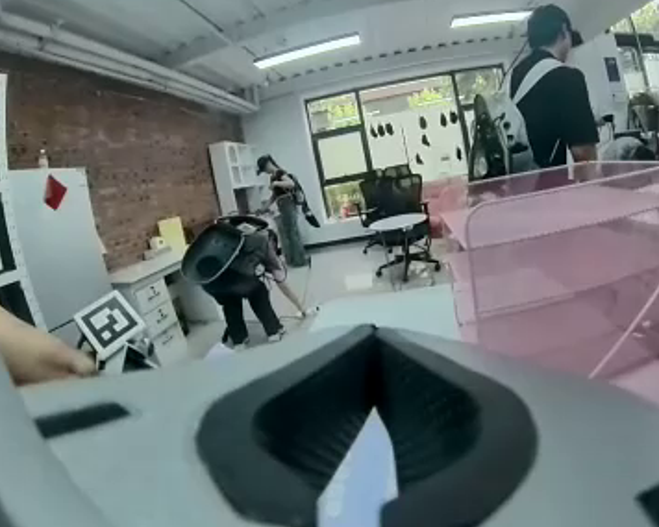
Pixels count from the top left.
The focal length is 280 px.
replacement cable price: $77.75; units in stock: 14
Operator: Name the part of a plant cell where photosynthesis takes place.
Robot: The chloroplast
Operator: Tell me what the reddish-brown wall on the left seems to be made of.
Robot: It seems to be made of brick.
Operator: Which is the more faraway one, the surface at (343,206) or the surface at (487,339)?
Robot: surface at (343,206)
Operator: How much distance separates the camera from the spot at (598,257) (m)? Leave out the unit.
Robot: 0.23
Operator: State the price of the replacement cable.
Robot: The replacement cable costs $77.75.
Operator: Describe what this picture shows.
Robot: A wide-angle view of a bright office-like room where several people wearing backpack-like gear stand or bend over, with a pink mesh rack, a black chair and large windows around them.
